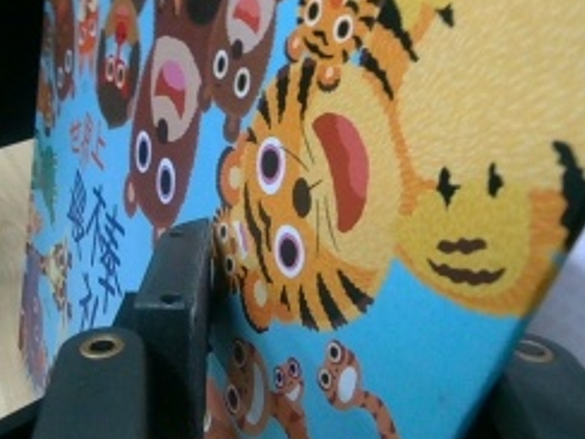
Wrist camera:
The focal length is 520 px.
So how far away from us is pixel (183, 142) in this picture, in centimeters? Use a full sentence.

Pixel (183, 142) appears at a camera distance of 12.0cm.

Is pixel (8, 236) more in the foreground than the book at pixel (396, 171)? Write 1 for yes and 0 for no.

0

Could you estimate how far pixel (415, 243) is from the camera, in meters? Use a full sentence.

The range from the camera to pixel (415, 243) is 0.063m.

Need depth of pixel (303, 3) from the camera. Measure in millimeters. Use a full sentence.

Pixel (303, 3) appears at a camera distance of 80mm.

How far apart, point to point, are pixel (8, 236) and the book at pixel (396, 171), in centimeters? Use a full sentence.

The estimated distance from the book at pixel (396, 171) to pixel (8, 236) is 43.5cm.

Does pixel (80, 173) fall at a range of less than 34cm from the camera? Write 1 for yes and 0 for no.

1

